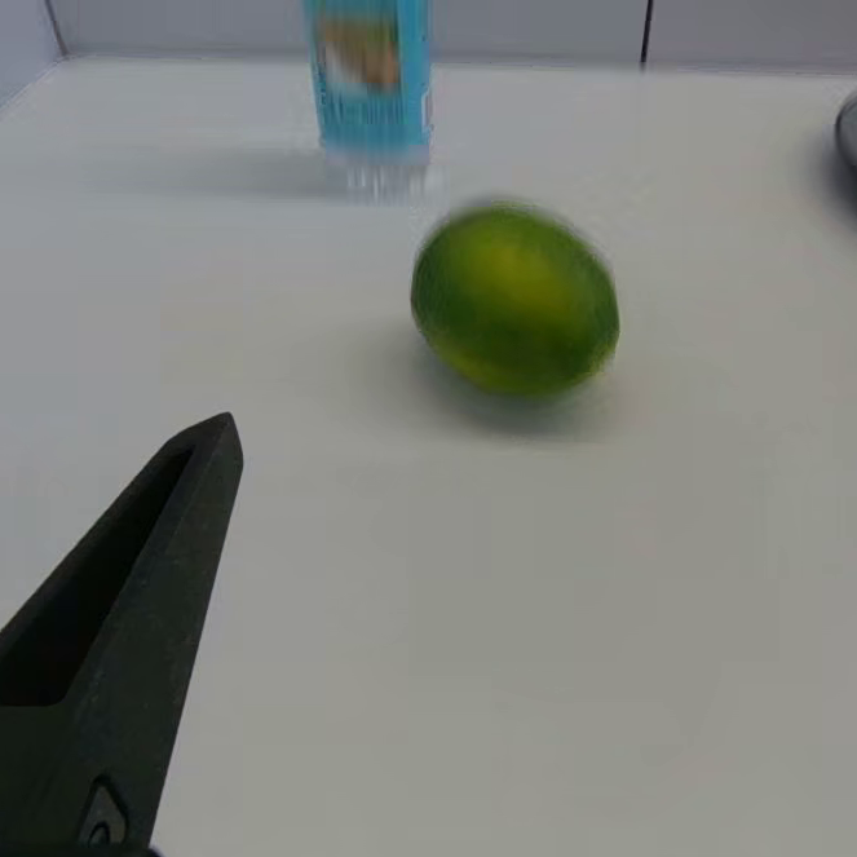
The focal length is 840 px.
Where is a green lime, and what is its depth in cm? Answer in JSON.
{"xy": [511, 282], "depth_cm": 28.5}
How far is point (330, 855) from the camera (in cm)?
20.6
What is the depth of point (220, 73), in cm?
56.2
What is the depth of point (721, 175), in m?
0.47
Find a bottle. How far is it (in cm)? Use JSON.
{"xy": [356, 127], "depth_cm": 41.4}
